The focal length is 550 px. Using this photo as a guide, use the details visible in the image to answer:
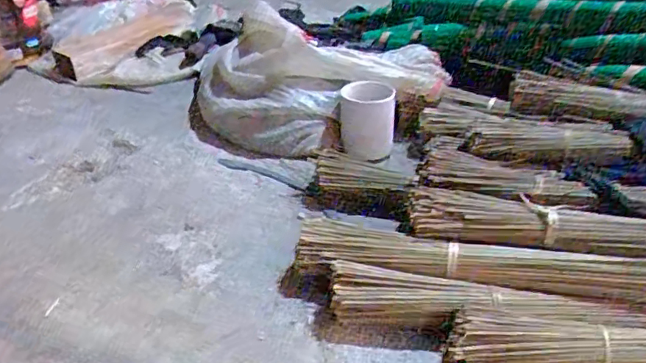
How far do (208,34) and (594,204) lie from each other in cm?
85.1

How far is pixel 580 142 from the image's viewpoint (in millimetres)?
729

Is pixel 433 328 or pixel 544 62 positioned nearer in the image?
pixel 433 328

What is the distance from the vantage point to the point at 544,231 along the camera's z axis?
21.92 inches

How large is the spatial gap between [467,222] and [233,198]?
32.5cm

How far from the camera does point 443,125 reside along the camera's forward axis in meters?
0.822

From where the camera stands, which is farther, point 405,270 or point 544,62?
point 544,62

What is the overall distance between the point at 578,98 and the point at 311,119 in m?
0.410

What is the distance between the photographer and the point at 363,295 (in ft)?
1.719

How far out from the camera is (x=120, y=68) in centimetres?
109.2

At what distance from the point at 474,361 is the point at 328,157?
363mm

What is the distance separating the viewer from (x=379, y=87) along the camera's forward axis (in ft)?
2.757

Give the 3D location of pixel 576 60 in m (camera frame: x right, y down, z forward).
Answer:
(0.455, -0.217, 0.984)

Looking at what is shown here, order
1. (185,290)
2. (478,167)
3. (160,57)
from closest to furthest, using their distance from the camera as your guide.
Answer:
(185,290) → (478,167) → (160,57)

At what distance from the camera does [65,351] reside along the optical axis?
0.512 metres

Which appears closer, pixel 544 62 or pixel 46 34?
pixel 544 62

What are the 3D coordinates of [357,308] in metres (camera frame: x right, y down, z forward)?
(0.033, 0.122, 0.524)

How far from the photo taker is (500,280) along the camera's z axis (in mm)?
539

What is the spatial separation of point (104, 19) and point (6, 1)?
7.85 inches

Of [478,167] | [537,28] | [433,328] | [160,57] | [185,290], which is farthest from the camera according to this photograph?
[160,57]

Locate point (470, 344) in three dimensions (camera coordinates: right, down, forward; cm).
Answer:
(12.8, 14.2, 47.6)

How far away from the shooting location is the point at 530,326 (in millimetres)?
488

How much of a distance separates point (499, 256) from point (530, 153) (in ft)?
0.759
